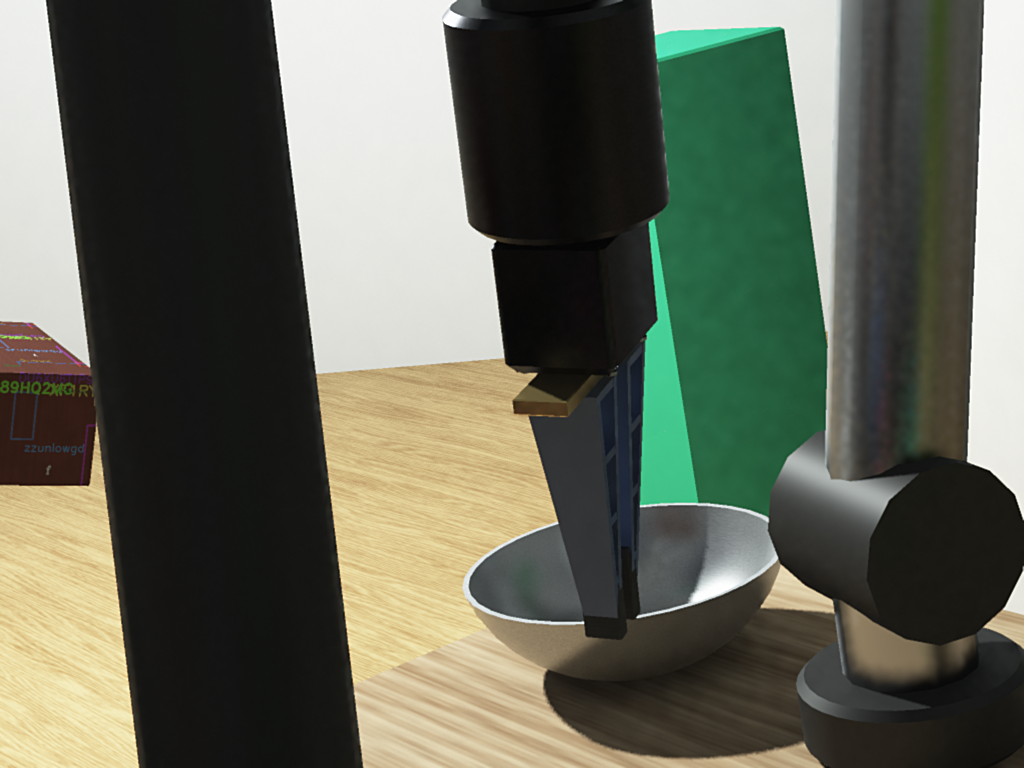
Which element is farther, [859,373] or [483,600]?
[483,600]

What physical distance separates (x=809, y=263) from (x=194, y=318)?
2422mm

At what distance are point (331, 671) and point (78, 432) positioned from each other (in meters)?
0.38

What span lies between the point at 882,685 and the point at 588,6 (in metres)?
0.38

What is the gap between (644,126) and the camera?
71.6 cm

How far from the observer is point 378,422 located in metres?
4.11

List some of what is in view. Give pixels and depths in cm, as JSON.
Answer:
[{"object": "bowl", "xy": [668, 578], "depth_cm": 117.8}]

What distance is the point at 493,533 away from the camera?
10.977ft

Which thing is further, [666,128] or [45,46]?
[45,46]

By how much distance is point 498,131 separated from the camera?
27.90 inches

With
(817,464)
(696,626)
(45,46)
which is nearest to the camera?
(817,464)

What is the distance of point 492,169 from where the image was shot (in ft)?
2.35

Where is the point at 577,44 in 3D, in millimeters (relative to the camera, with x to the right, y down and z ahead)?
(21, -111, 693)

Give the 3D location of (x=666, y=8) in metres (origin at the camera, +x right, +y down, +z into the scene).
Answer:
(0.300, -0.729, 4.109)

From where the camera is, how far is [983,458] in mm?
2115

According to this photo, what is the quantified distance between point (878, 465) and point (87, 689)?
2.24 m

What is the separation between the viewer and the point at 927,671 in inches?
36.83

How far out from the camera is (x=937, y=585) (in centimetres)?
91.2
